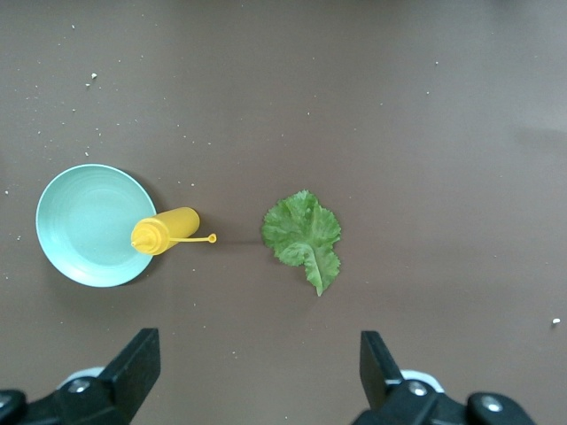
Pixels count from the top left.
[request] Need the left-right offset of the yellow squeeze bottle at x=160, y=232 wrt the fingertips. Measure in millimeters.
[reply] left 138 mm
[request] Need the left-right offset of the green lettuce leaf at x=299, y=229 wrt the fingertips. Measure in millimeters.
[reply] right 37 mm
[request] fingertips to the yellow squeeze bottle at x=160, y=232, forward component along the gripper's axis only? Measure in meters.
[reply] 0.253 m
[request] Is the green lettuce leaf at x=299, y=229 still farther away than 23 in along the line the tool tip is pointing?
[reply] no
